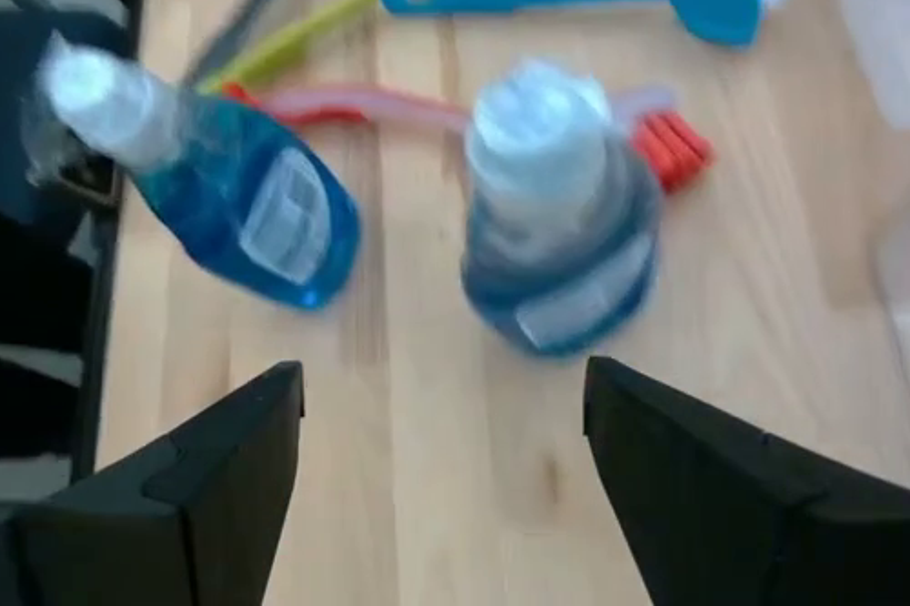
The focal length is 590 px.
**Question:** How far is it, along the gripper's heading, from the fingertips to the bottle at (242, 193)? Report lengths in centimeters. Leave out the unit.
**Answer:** 13.7

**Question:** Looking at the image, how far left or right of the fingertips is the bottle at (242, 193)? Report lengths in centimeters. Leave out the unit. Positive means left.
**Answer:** 6.6

